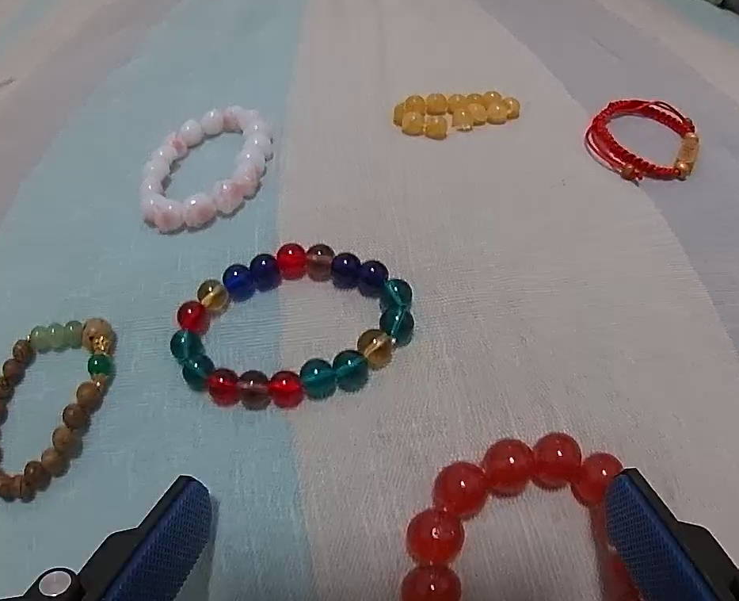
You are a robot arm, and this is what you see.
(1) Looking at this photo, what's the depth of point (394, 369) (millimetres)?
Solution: Roughly 135 millimetres
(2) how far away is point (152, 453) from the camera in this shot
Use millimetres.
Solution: Roughly 122 millimetres
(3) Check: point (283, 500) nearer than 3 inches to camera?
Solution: No
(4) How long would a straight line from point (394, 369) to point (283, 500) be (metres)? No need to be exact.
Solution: Roughly 0.05 metres
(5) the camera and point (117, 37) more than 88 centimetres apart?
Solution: No
